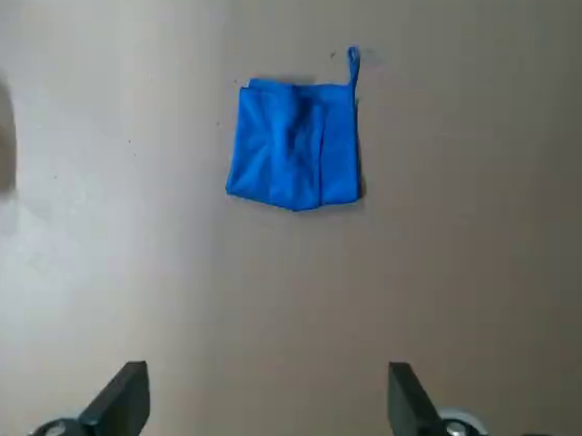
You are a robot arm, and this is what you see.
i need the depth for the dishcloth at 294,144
494 mm
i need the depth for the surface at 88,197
527 mm
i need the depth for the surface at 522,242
532 mm
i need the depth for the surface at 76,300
552 mm
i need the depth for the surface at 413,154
513 mm
